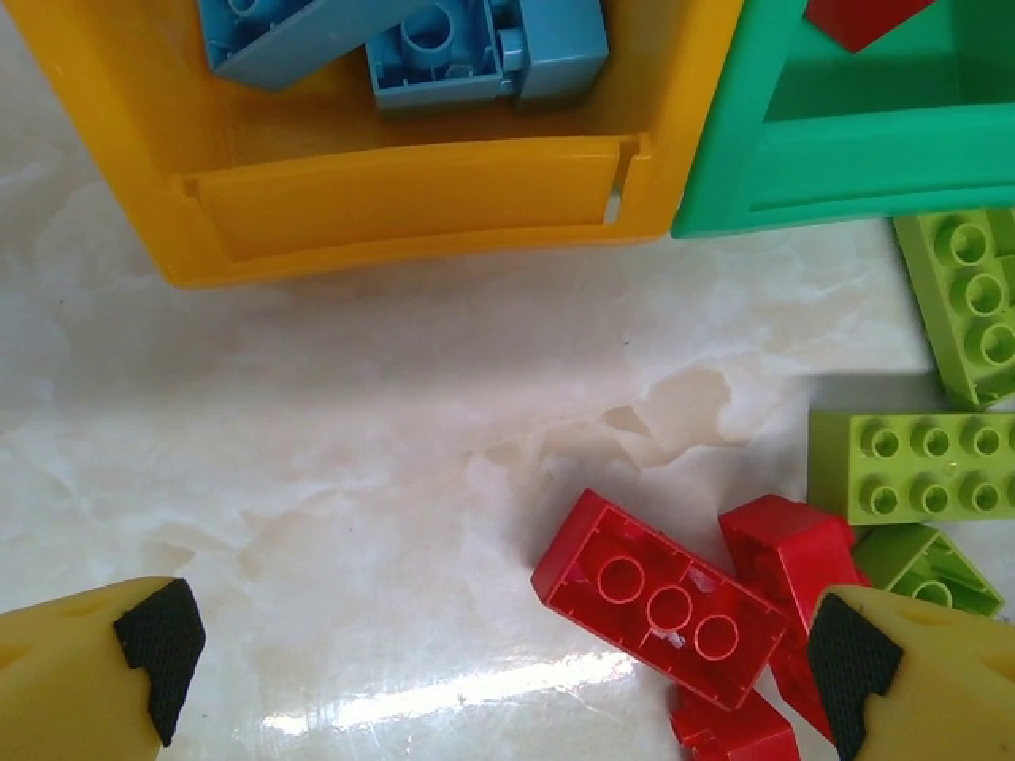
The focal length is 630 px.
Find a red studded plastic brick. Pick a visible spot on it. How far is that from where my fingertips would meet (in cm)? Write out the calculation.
Where the fingertips would meet: pixel (502, 613), depth: about 9.4 cm
Red studded plastic brick: pixel (611, 574), depth: about 16.8 cm
Ahead = object depth - fingertip depth = 16.8 - 9.4 = 7.4 cm
Right of the fingertips: about 3.0 cm
Down from the fingertips: about 1.7 cm
Straight-line distance = sqrt(ahead^2 + right^2 + down^2) = sqrt(7.4^2 + 3.0^2 + 1.7^2) = 8.2 cm
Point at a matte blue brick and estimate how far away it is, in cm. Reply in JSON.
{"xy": [265, 43], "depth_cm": 13.8}
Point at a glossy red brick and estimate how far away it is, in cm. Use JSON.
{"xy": [858, 32], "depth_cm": 17.9}
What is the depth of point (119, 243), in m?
0.166
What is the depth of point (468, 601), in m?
0.181
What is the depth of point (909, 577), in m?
0.181
